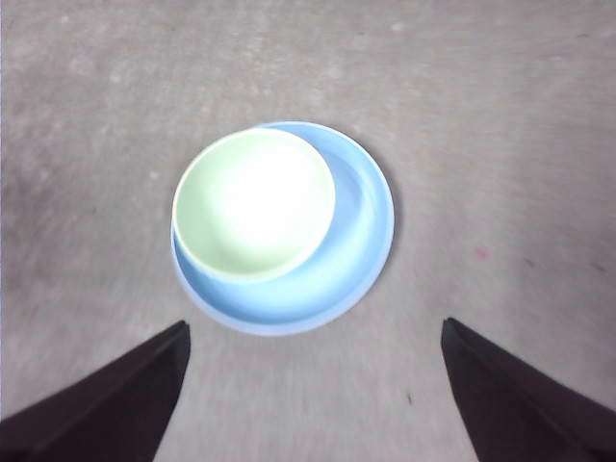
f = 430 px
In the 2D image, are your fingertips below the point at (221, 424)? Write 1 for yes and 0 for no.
0
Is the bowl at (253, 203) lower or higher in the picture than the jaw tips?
higher
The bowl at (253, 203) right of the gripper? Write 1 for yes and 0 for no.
0
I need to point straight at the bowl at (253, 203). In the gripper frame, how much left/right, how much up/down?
6.1 centimetres left and 5.7 centimetres down
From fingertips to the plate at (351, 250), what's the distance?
26.8 centimetres
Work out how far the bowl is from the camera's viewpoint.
42.4 centimetres
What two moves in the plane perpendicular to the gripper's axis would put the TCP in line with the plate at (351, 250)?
3.2 centimetres right and 8.6 centimetres down
